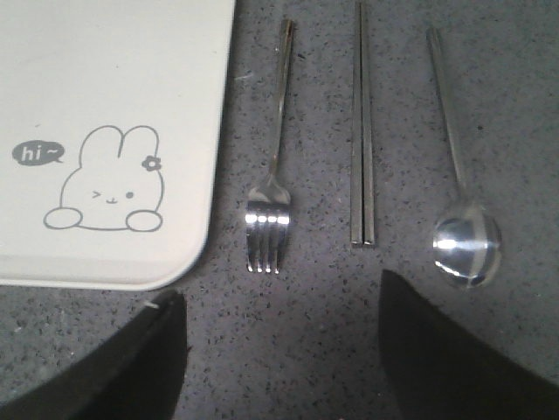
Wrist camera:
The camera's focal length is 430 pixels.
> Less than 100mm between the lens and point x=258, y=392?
no
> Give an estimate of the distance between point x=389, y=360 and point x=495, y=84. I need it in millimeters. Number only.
240
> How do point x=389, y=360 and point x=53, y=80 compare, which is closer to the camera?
point x=389, y=360
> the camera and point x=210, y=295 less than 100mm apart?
no
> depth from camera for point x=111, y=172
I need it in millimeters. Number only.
260
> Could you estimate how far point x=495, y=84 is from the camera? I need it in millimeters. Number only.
285
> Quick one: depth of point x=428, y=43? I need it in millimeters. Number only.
301
